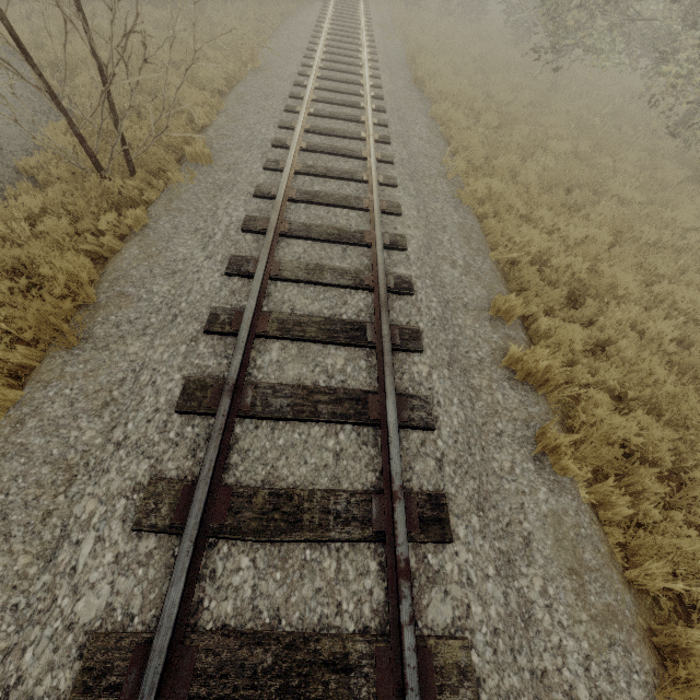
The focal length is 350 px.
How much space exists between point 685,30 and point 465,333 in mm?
13448

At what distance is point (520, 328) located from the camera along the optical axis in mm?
5098

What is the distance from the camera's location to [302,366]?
12.4 ft

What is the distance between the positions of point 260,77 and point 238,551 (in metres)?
12.1

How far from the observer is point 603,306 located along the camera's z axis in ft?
19.1

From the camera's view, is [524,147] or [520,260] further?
[524,147]

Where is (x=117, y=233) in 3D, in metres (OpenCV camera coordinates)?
(-3.60, -1.80, 5.42)

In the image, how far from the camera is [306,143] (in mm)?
7184

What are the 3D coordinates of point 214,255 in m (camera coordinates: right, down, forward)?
(-1.83, -1.29, 4.75)

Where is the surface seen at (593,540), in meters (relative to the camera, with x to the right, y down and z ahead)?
(2.25, 1.76, 3.24)

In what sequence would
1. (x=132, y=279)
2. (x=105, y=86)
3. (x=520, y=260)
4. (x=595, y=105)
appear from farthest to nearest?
1. (x=595, y=105)
2. (x=520, y=260)
3. (x=105, y=86)
4. (x=132, y=279)

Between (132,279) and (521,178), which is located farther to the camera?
(521,178)

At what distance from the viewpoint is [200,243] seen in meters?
5.06

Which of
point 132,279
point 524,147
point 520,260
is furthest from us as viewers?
point 524,147

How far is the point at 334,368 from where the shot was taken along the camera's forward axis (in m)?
3.83

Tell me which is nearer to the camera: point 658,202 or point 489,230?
point 489,230

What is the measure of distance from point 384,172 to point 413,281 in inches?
129

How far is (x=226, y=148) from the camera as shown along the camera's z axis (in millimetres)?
7051

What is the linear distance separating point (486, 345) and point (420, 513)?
2.47m

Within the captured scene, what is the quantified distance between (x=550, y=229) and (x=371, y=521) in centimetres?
732

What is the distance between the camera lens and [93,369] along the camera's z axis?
3.61m

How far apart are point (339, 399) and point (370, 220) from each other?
3398 millimetres

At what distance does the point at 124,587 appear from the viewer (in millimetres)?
2436
